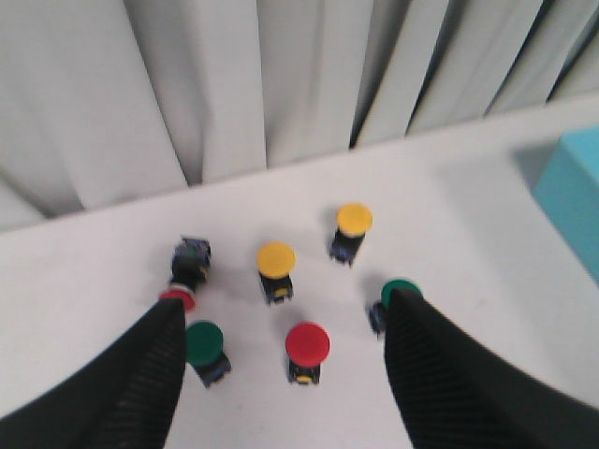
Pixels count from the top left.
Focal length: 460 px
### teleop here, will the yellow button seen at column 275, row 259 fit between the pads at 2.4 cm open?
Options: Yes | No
No

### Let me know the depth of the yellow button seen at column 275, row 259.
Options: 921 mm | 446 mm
446 mm

